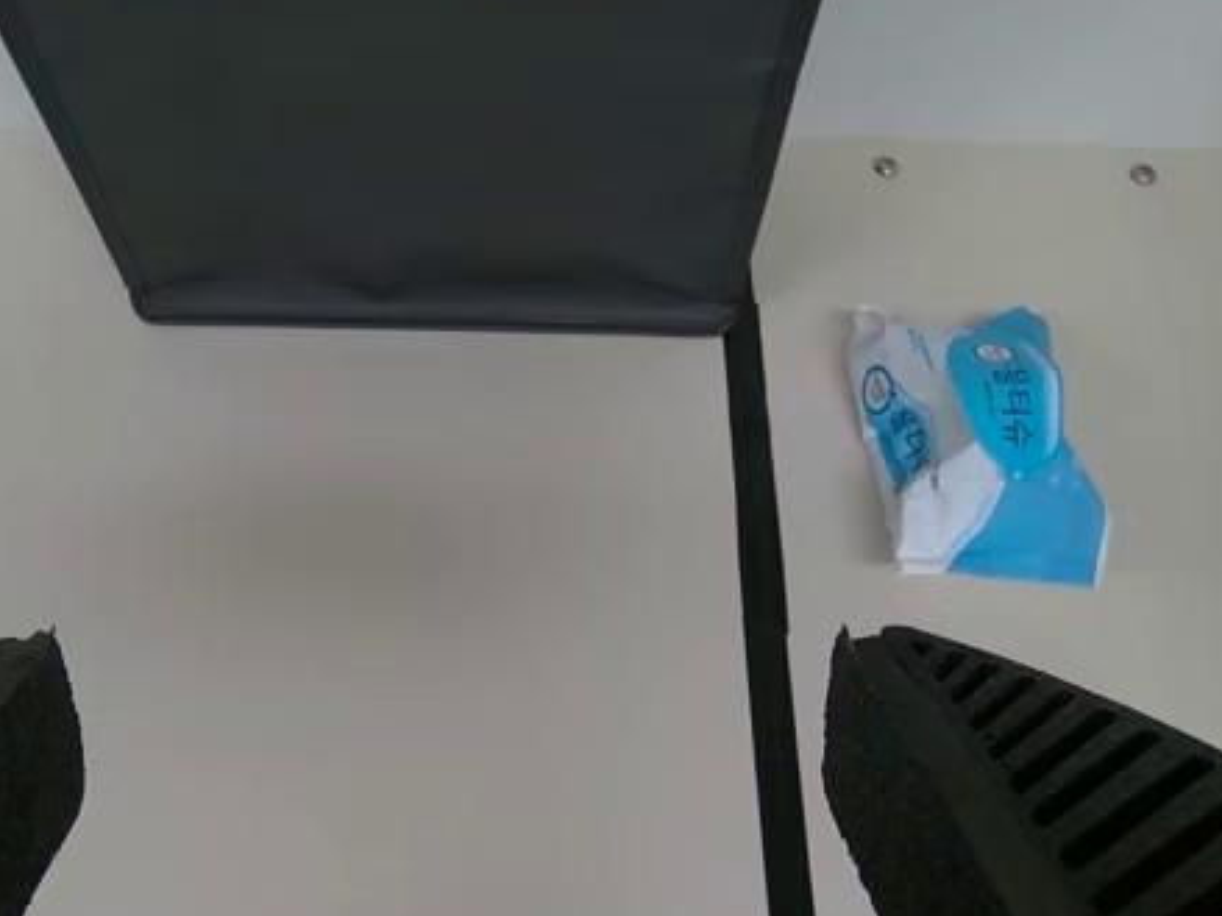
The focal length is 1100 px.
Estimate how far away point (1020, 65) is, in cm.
56.1
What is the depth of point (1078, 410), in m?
0.524
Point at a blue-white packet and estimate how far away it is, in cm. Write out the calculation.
Pixel: (989, 494)
Edge pixels: (877, 472), (1062, 423)
Size in the image = √((1062 − 877)² + (472 − 423)²) = 191 px
Actual size ≈ 7.9 cm
Depth = focal length × actual size ÷ size in the image = 1100 × 7.9 ÷ 191 = 45.5 cm
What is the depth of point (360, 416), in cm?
51.8
